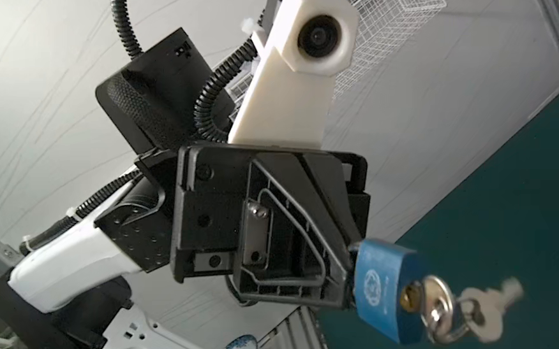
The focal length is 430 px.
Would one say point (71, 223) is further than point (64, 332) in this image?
No

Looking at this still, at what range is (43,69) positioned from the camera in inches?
27.26

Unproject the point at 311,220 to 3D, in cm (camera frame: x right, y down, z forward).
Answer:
(1.4, 1.6, 16.8)

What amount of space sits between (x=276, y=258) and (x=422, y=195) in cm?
69.6

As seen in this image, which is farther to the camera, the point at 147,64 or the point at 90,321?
the point at 90,321

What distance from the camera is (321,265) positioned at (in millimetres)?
159

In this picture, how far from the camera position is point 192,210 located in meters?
0.207

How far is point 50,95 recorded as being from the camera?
704 mm

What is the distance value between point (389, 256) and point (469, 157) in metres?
0.791

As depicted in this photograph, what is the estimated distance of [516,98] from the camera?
32.00 inches

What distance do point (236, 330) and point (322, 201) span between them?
2.447 feet

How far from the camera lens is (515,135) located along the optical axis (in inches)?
31.57

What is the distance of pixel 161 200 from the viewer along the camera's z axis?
30.2 cm

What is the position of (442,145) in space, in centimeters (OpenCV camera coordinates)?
(32.7, -5.5, 81.4)

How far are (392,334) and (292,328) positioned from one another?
2.458 feet

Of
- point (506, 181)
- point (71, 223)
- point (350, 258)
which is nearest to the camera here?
point (350, 258)

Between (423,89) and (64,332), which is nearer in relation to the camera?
(64,332)

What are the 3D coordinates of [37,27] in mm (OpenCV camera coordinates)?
(-346, -205, 674)

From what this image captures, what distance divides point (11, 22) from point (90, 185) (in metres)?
0.250

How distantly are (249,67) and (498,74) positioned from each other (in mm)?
724

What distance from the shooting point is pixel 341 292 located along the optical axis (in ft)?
0.488

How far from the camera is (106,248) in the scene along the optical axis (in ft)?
1.126

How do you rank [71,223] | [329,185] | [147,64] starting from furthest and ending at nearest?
1. [71,223]
2. [147,64]
3. [329,185]
